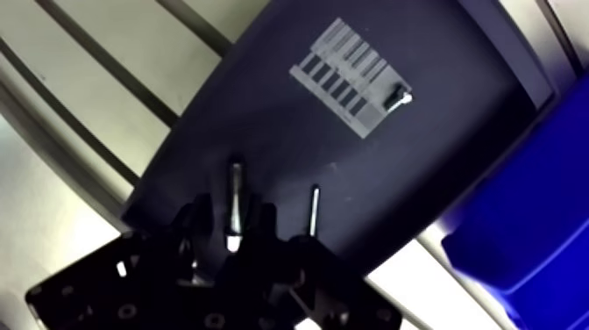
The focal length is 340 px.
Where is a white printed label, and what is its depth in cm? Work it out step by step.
Position in the image: (344, 72)
Endpoints: (313, 44), (389, 112)
Size in the image = √((389 - 313)² + (112 - 44)²) = 102 px
True size ≈ 4.9 cm
Distance from the camera = focal length × true size / size in the image = 340 × 4.9 / 102 = 16.3 cm
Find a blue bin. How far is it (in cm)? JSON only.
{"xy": [516, 246], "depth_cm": 13.1}
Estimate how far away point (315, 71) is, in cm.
15.4
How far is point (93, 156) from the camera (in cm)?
19.1
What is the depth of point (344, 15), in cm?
14.2
